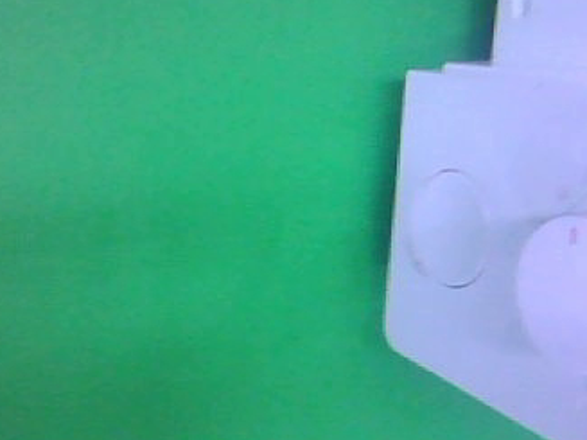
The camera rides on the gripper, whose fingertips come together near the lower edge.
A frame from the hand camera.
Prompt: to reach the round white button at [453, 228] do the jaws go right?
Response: yes

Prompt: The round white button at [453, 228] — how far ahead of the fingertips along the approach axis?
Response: That'd be 5.2 in.

